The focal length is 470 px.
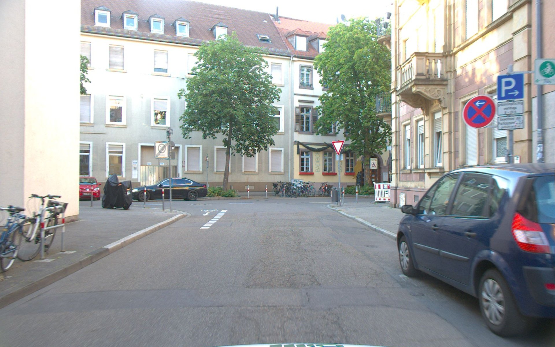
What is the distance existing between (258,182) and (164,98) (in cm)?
1054

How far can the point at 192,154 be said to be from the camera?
39.3 metres

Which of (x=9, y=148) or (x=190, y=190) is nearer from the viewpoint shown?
(x=9, y=148)

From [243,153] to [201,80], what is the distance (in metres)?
6.83

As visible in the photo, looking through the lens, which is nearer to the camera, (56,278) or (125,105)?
(56,278)

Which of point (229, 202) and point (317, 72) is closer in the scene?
point (229, 202)

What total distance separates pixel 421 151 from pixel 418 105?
8.55 feet

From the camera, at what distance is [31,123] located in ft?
38.3

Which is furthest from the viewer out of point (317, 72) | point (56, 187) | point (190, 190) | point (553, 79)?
point (317, 72)

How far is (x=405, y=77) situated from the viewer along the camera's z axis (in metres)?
16.7

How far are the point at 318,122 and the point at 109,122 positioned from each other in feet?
55.9

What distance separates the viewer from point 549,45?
984 cm

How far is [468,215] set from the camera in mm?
5280

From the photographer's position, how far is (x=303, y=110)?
147ft

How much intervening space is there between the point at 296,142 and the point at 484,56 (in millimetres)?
30322

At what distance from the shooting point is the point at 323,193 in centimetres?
3892

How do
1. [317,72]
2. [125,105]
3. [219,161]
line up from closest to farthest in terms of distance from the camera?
[125,105]
[219,161]
[317,72]

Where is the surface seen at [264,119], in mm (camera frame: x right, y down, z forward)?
(-1264, -3522, 33538)

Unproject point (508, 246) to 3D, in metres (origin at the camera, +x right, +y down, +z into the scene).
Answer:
(2.15, 0.69, 4.42)

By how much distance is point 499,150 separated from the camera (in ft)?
41.6

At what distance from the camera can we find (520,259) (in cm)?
428

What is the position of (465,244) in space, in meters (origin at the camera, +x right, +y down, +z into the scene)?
(2.06, 0.79, 5.25)

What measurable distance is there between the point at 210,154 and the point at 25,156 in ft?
93.0
